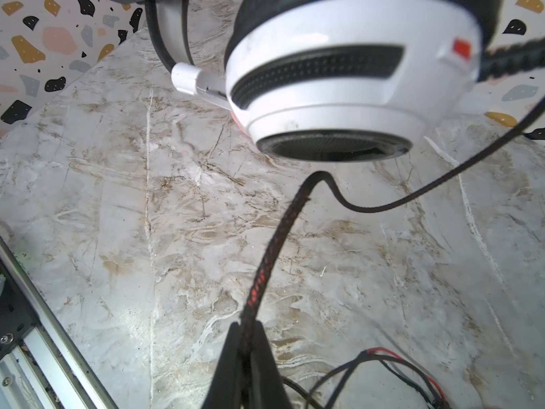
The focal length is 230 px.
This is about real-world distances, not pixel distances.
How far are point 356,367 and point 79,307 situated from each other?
401 mm

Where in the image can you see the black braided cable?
[277, 247]

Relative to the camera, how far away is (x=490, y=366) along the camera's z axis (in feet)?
1.093

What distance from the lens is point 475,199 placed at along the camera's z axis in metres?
0.410

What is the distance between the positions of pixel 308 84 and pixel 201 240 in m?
0.317

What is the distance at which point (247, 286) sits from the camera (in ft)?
1.116

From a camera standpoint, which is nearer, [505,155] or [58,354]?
[58,354]

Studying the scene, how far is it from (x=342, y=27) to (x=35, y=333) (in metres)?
0.486

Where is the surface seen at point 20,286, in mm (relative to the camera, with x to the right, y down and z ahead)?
(-393, 120, 313)

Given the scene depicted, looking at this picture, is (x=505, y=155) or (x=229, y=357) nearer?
(x=229, y=357)

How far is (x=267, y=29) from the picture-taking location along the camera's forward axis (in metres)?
0.080

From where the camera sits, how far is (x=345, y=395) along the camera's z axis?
12.11 inches

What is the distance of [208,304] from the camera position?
12.90 inches

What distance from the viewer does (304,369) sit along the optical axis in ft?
1.025

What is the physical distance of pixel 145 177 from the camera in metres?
0.385

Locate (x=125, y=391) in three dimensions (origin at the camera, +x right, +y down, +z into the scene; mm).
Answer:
(-197, 234, 286)

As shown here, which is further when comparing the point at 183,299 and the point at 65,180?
the point at 65,180

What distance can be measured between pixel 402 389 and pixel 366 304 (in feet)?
0.320
